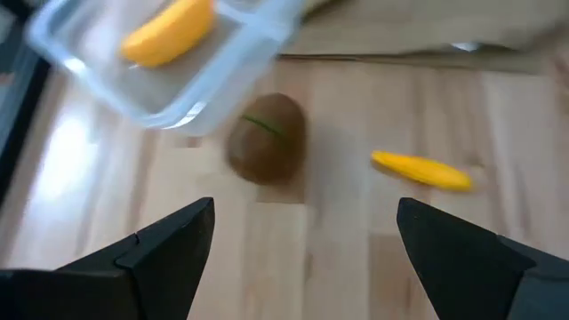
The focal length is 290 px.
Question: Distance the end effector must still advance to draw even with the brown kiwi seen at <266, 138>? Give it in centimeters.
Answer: 8.5 cm

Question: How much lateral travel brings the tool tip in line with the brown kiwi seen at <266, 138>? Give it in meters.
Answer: Left by 0.023 m

